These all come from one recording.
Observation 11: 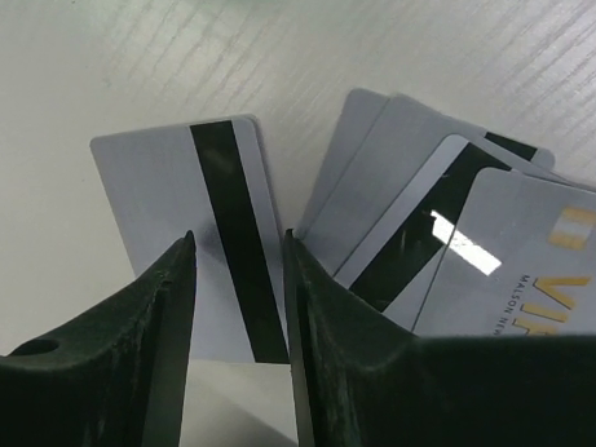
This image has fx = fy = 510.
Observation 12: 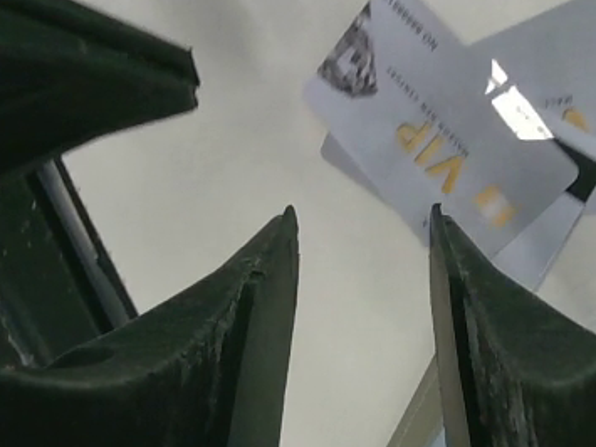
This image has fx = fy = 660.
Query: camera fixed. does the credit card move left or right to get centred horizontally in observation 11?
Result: right
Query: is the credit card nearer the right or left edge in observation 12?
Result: right
